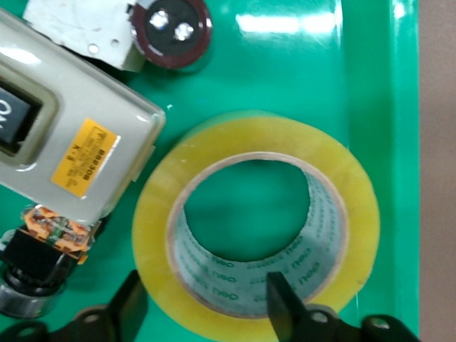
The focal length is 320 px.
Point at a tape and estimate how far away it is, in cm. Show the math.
Location: (208, 292)
Edges: (133, 229), (378, 229)
Apparent size = 378 - 133 = 245 px
Actual size ≈ 11.2 cm
Depth = focal length × actual size / apparent size = 320 × 11.2 / 245 = 14.6 cm
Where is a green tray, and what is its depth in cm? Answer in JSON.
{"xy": [337, 69], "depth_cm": 17.3}
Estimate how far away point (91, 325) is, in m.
0.109
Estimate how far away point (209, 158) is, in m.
0.130
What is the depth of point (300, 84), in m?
0.174
